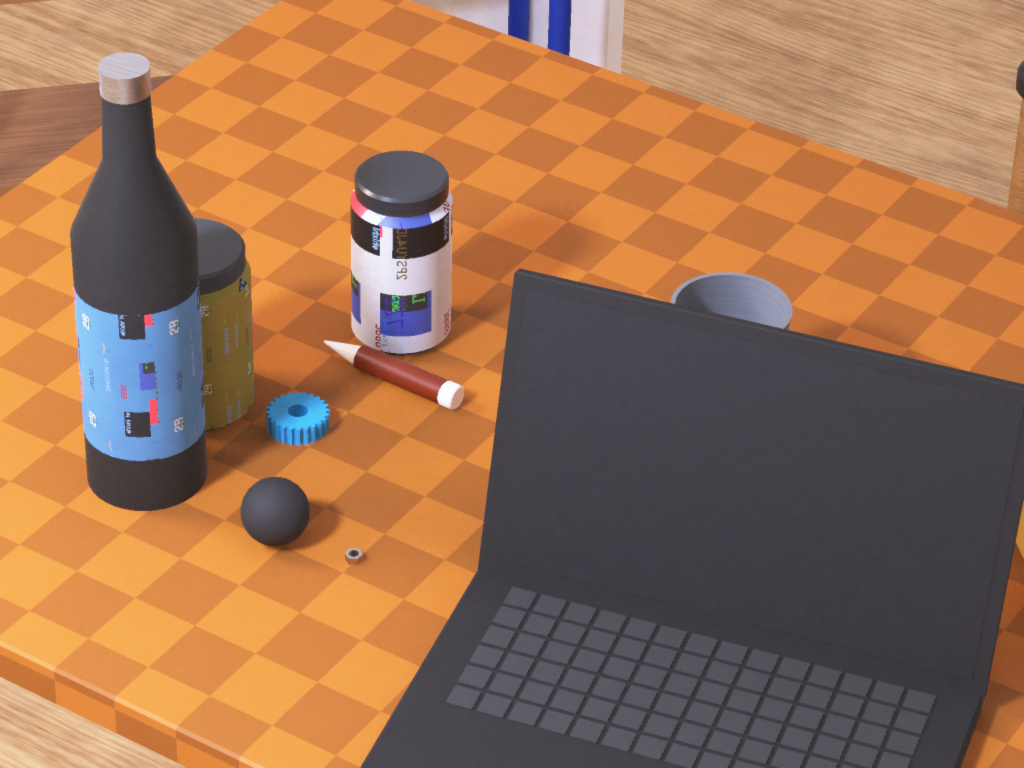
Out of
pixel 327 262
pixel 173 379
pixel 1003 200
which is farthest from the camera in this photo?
pixel 1003 200

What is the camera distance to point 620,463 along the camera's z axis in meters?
1.921

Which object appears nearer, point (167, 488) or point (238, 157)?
point (167, 488)

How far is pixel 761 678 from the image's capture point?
1.899 m

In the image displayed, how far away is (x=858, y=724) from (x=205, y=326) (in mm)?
486

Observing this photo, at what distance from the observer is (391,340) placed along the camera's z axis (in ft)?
7.068

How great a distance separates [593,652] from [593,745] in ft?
0.258

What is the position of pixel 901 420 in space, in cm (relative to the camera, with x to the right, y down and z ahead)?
(22.2, 2.1, 185.3)

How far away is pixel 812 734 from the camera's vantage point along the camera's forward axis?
1861mm

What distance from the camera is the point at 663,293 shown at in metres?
2.233

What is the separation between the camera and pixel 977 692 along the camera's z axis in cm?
189.2

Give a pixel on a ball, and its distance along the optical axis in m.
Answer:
(275, 511), 1.978 m

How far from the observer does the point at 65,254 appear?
7.396 feet

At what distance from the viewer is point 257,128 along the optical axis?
2390 mm

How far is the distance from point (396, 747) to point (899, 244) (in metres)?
0.634

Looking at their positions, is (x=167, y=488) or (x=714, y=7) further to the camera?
(x=714, y=7)

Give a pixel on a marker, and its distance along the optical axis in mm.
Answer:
(401, 374), 2127 mm

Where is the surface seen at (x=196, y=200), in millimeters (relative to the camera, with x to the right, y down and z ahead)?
(-225, -131, 2312)

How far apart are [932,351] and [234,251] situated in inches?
19.02
